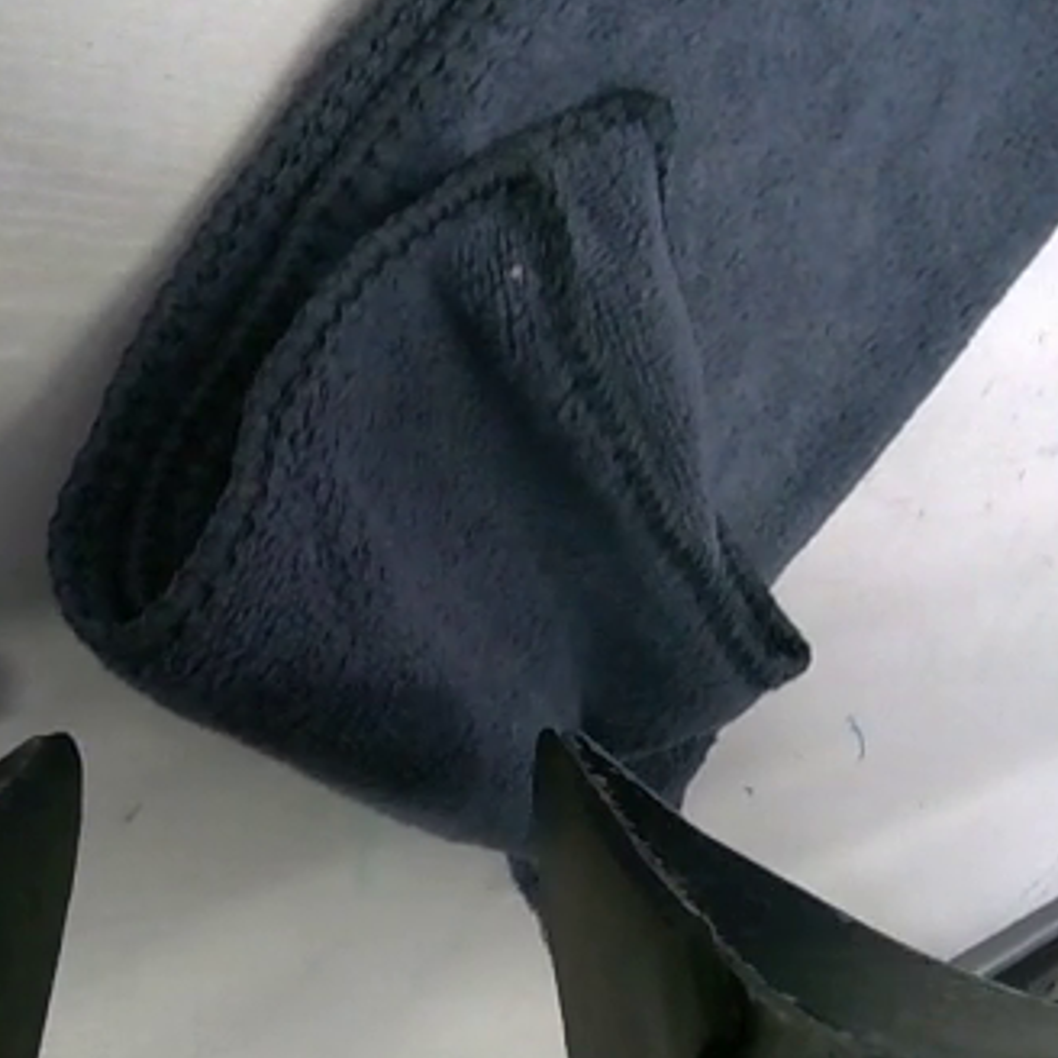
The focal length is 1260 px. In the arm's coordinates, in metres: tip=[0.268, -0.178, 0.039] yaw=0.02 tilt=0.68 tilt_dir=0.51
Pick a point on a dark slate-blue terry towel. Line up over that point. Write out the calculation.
Dark slate-blue terry towel: pixel (762, 46)
Spot straight below the gripper: (248, 686)
Offset right in the image ≈ 0.094 m
Offset up in the image ≈ 0.066 m
Image right, in the arm's axes = (cos(yaw), sin(yaw)) = (cos(0.02), sin(0.02)) = (1.000, 0.020)
Image up, in the arm's axes = (-sin(yaw), cos(yaw)) = (-0.020, 1.000)
Move = offset right * image right + offset up * image up = 0.094 * (1.000, 0.020) + 0.066 * (-0.020, 1.000) = (0.093, 0.068) m
Goal = tip + move = (0.268, -0.178) + (0.093, 0.068) = (0.361, -0.110) m
Distance to move = sqrt(0.093^2 + 0.068^2) = 0.115 m
Lined up to begin with (within 0.02 m)? 0.115 >= 0.02, so no
